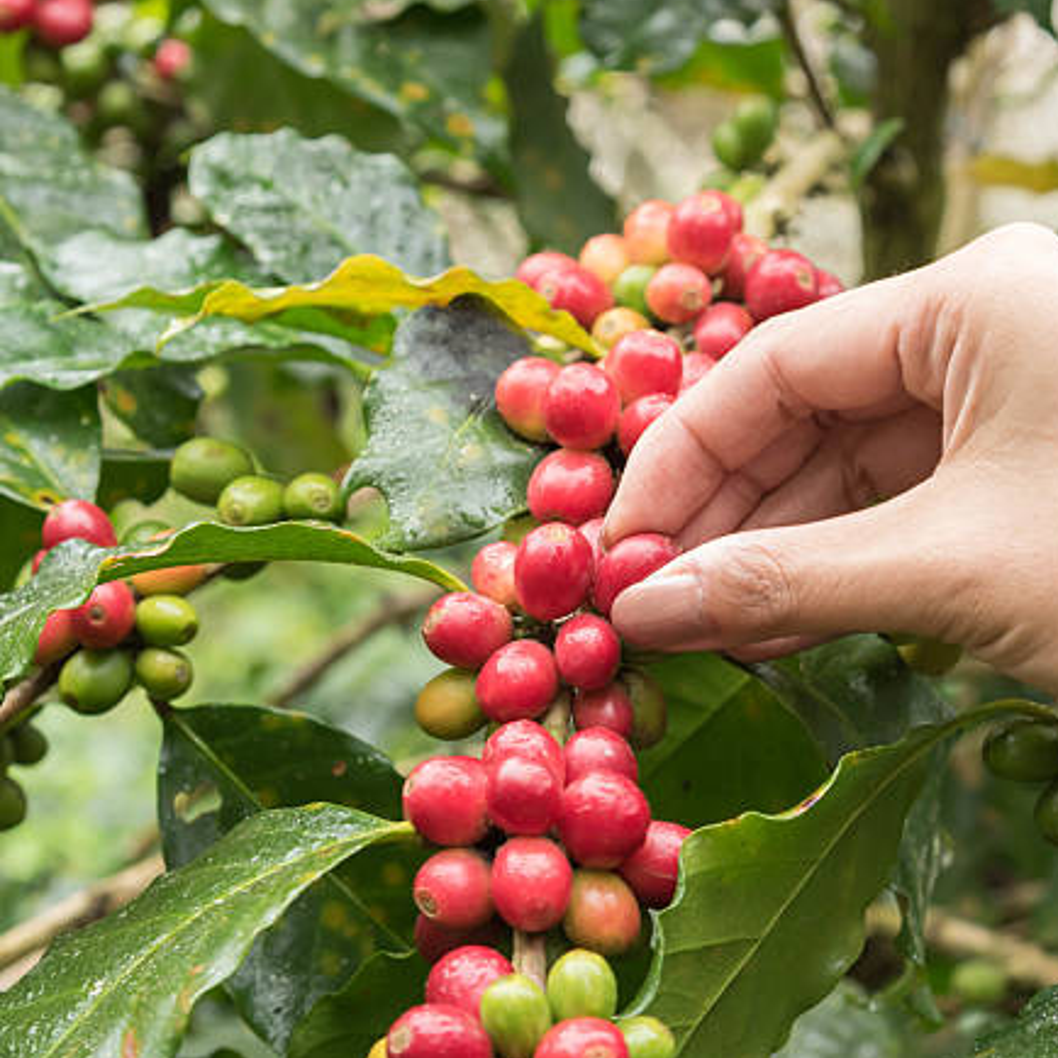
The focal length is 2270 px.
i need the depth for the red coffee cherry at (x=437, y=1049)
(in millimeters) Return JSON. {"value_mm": 321}
